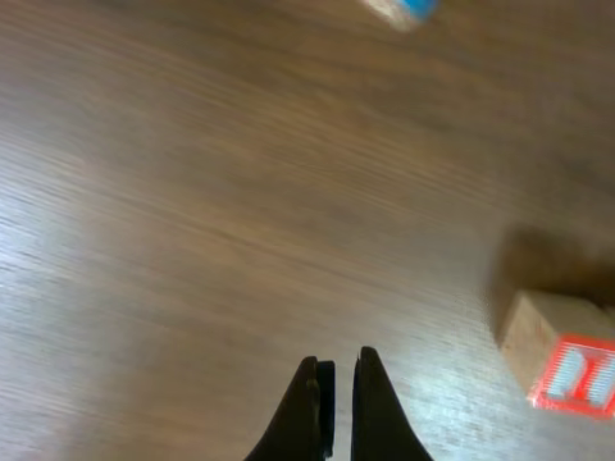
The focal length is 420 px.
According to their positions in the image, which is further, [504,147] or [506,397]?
[506,397]

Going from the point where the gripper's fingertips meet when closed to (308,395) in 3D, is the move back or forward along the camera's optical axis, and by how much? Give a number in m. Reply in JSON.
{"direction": "back", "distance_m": 0.020}

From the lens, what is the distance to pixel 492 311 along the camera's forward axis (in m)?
0.16

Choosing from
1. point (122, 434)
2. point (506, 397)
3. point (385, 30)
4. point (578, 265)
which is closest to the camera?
point (385, 30)

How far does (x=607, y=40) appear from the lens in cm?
12.6

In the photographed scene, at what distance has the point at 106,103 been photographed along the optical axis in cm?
14.4

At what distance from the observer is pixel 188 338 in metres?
0.17

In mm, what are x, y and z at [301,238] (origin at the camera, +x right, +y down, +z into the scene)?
(-2, 3, 156)

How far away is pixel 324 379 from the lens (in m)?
0.09

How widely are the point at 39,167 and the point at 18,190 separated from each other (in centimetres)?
1.3

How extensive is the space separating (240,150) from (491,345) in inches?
4.95

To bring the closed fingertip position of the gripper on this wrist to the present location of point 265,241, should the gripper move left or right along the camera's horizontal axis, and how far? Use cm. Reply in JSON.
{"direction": "left", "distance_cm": 1.9}

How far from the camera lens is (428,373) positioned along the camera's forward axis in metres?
0.17

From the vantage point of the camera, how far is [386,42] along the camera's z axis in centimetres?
13.1

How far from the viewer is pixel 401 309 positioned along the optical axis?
16.4 cm

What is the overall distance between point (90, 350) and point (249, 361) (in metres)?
0.07

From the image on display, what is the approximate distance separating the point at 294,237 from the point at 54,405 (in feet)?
0.45

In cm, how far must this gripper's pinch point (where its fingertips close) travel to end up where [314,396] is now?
2.1

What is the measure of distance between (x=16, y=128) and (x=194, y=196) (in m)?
0.07

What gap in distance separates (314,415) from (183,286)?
0.11 metres

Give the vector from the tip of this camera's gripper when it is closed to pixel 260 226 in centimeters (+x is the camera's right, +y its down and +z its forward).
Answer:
(-2.1, -3.6, 6.1)

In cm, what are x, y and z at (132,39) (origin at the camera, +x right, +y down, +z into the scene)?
(-5.6, -6.2, 13.7)

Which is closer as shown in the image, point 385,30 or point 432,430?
point 385,30

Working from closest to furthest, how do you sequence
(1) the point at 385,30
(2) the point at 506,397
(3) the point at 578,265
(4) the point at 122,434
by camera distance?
(1) the point at 385,30
(3) the point at 578,265
(2) the point at 506,397
(4) the point at 122,434

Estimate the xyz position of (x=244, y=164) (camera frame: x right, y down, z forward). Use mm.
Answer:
(-22, -23, 148)

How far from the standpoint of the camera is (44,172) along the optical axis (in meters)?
0.15

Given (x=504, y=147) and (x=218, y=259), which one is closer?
(x=504, y=147)
